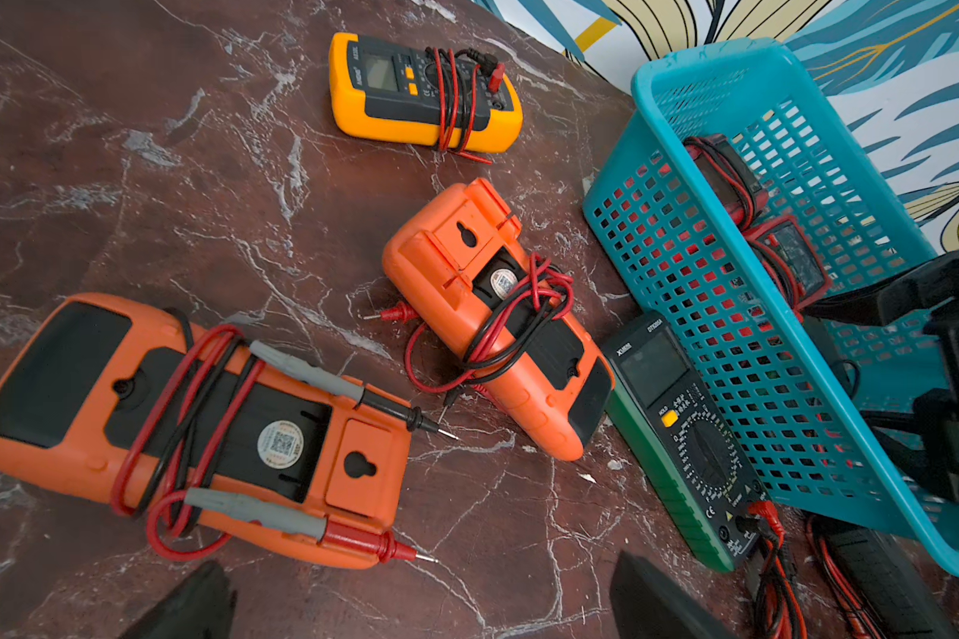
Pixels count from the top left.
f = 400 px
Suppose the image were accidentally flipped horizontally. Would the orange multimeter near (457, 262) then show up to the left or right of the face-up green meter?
Right

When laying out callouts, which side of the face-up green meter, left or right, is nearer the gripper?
Left

